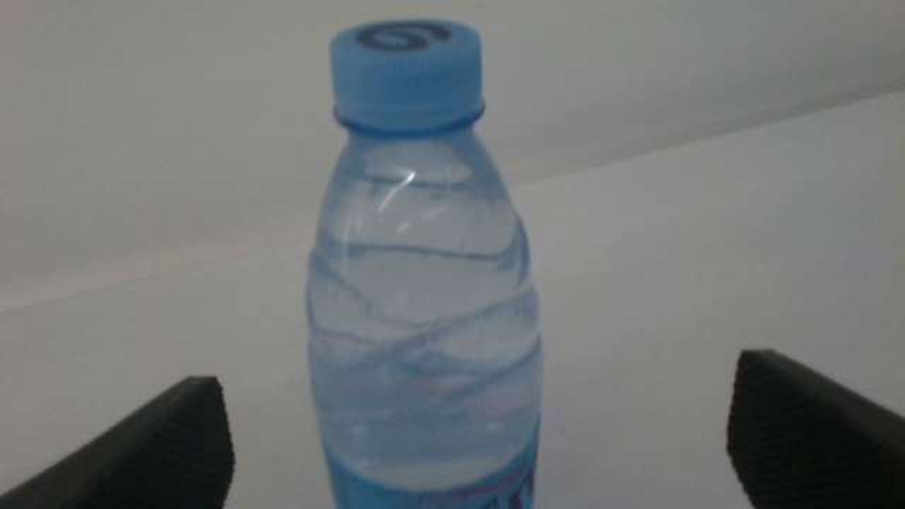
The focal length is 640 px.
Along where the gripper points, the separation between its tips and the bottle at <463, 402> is 12.9 cm.
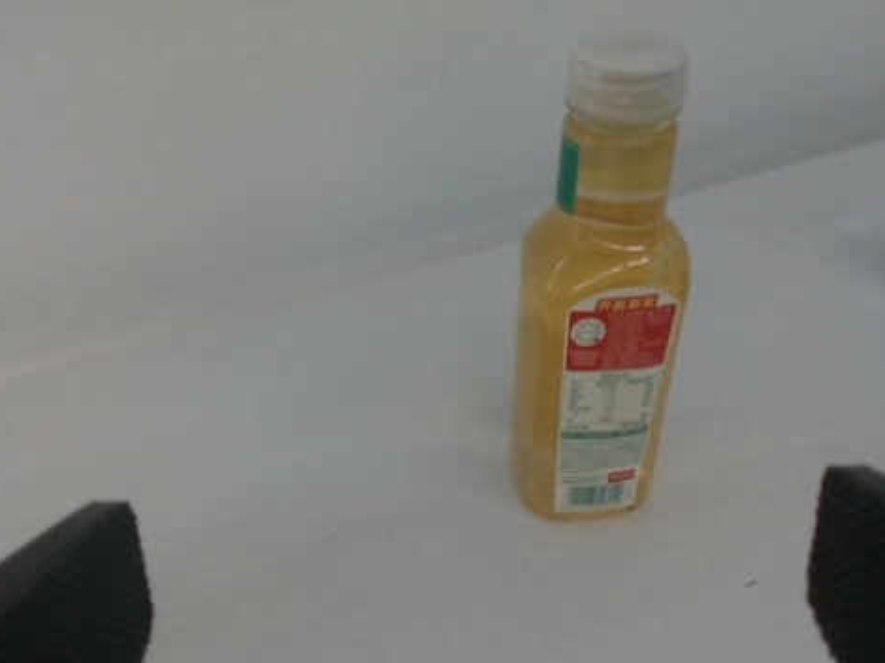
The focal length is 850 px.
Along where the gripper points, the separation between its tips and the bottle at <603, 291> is 19.3 cm.
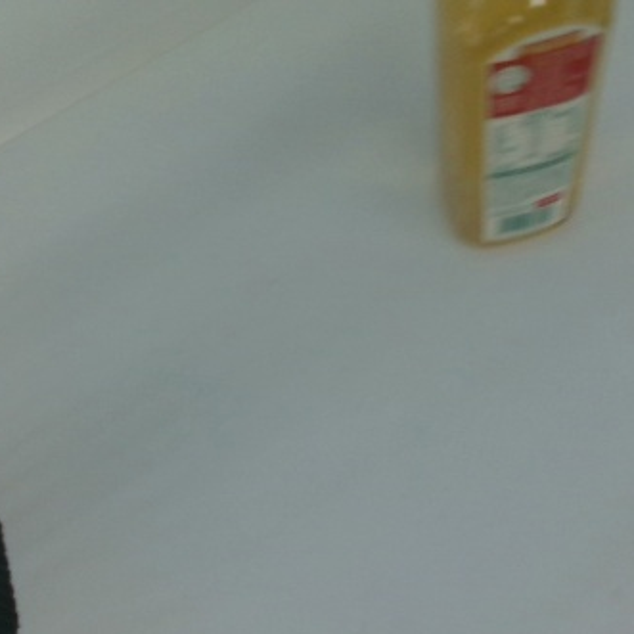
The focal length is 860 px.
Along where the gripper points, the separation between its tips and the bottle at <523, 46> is 22.9 cm.
